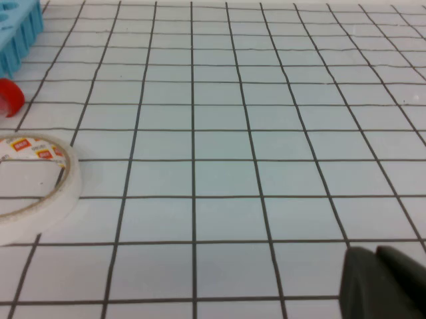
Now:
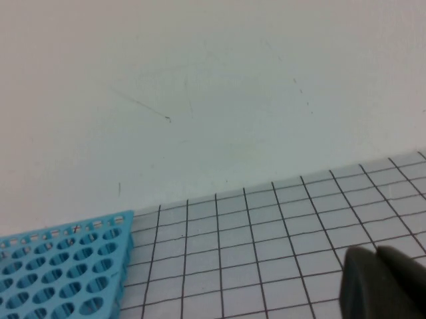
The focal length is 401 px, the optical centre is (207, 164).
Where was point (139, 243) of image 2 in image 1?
[50, 29]
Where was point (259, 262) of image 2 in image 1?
[195, 65]
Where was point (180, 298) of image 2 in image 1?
[90, 81]
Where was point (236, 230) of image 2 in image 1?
[174, 35]
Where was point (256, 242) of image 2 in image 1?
[195, 49]
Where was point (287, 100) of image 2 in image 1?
out of view
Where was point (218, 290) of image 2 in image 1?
[140, 81]
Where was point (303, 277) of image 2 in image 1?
[242, 83]
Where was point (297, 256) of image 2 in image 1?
[239, 66]
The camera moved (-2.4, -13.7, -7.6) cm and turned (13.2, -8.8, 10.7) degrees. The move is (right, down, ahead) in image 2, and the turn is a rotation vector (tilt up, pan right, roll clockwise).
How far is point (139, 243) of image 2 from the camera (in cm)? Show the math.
In image 1: (50, 29)
Lens distortion: small
Corrected for the turn = (50, 29) rotated by (-13.2, 8.8, -10.7) degrees = (110, 152)
Parallax in y = 152 − 243 = -91 px
Pixels from centre = 152 − 164 = -12 px
Depth = (focal length × move down − pixels from centre × move ahead) / parallax = (401 × (-13.7) − (-12) × (-7.6)) / (-91) = (-5493.7 − 91.2) / (-91) = -5584.9 / (-91) = 61.4 cm
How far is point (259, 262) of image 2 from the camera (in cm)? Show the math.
In image 1: (195, 65)
Lens distortion: small
Corrected for the turn = (195, 65) rotated by (-13.2, 8.8, -10.7) degrees = (247, 157)
Parallax in y = 157 − 262 = -105 px
Pixels from centre = 157 − 164 = -7 px
Depth = (focal length × move down − pixels from centre × move ahead) / parallax = (401 × (-13.7) − (-7) × (-7.6)) / (-105) = (-5493.7 − 53.2) / (-105) = -5546.9 / (-105) = 52.8 cm
